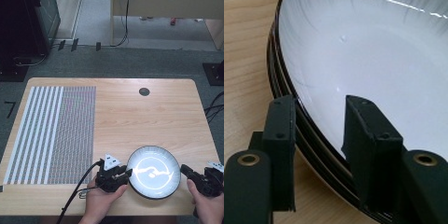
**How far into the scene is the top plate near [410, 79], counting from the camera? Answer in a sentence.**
From where the picture was taken, the top plate near [410, 79] is about 195 mm away.

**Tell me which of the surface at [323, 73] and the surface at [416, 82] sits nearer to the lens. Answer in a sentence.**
The surface at [323, 73] and the surface at [416, 82] differ in depth, and the closer of them is the surface at [323, 73].

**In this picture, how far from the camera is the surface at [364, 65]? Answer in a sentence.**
From the viewpoint of this photo, the surface at [364, 65] is 179 mm away.

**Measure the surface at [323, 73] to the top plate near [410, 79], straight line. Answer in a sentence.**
Between the surface at [323, 73] and the top plate near [410, 79], the distance is 72 mm.

